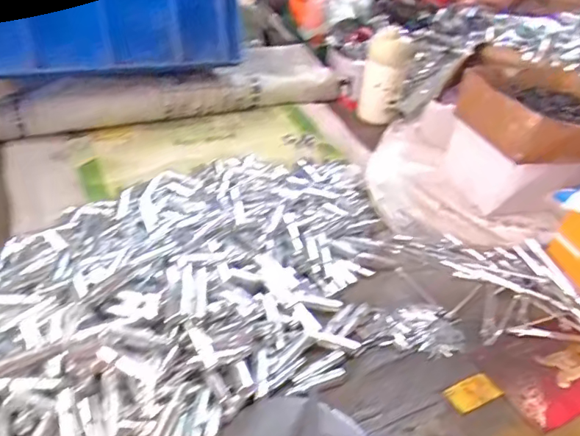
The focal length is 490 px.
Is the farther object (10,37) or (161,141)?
(161,141)

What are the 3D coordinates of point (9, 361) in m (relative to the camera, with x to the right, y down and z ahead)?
(-0.195, 0.100, 0.344)

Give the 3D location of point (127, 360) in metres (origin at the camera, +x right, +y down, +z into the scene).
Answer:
(-0.116, 0.101, 0.350)

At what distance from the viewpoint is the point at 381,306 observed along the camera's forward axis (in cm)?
49.3

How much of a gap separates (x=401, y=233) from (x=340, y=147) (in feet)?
0.734

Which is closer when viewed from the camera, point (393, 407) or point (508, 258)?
point (393, 407)

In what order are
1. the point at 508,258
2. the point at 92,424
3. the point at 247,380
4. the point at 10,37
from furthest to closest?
1. the point at 10,37
2. the point at 508,258
3. the point at 247,380
4. the point at 92,424

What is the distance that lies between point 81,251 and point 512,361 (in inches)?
16.13

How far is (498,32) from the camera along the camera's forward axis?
1.041 metres

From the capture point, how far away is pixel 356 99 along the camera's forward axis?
829 millimetres

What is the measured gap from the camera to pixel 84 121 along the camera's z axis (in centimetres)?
71.7

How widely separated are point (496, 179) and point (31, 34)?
622 mm

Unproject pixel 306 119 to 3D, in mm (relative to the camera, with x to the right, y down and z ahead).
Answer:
(28, -162, 801)

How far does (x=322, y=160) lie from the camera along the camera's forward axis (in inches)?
27.94

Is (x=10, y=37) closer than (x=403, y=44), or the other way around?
(x=10, y=37)

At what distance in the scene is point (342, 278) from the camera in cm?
50.5

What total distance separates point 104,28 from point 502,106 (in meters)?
0.502

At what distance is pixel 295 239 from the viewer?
1.684 ft

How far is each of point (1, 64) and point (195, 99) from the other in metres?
0.262

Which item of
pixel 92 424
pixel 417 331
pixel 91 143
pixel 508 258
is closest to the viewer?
pixel 92 424

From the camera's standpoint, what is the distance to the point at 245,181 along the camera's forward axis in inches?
22.56

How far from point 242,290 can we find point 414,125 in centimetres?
47.0

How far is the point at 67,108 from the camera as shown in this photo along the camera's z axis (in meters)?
0.690
